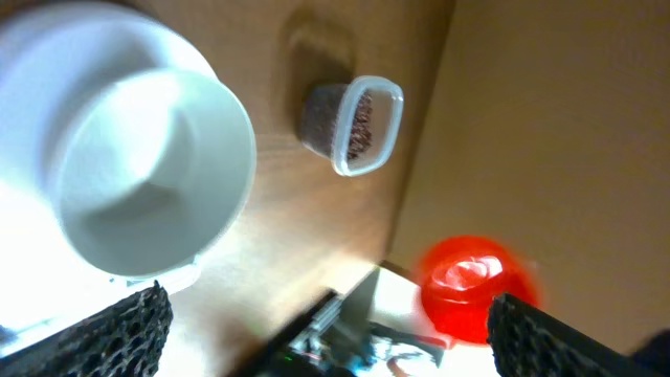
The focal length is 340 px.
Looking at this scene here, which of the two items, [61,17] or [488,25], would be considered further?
[488,25]

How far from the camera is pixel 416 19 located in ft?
1.995

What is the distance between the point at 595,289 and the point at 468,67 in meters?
0.553

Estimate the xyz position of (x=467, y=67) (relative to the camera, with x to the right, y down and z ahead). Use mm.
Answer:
(300, -278, 773)

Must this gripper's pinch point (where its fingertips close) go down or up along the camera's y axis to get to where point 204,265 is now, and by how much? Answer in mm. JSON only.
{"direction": "down", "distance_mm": 45}

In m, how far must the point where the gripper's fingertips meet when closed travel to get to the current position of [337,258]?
0.570

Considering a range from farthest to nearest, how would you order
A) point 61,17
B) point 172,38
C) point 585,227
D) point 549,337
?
point 585,227
point 172,38
point 61,17
point 549,337

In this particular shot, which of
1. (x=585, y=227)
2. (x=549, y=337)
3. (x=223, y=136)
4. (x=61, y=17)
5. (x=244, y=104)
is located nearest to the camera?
(x=549, y=337)

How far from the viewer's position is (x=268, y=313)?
0.499m

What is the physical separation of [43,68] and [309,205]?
1.189ft

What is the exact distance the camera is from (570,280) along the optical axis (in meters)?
0.738

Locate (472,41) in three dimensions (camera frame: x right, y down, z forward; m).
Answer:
(0.308, -0.333, 0.760)

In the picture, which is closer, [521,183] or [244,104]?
[244,104]

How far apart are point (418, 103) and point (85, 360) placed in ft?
2.523

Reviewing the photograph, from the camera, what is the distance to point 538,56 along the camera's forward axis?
69.6 centimetres

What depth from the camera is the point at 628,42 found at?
62.1 centimetres

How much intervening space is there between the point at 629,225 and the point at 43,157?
0.881 m

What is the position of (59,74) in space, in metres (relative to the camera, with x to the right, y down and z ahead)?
(-0.134, -0.056, 0.163)

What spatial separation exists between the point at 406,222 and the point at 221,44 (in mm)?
728

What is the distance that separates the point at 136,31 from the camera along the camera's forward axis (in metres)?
0.187

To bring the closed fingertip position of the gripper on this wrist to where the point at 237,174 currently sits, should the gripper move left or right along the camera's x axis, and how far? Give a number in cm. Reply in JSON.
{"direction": "left", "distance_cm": 6.9}

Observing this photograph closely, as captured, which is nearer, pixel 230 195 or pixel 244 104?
pixel 230 195

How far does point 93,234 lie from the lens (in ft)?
0.620

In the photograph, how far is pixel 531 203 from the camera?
0.748m

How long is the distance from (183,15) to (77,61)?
0.343 ft

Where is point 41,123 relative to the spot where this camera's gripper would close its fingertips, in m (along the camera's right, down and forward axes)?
(-0.142, -0.066, 0.068)

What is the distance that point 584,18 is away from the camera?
65.0 centimetres
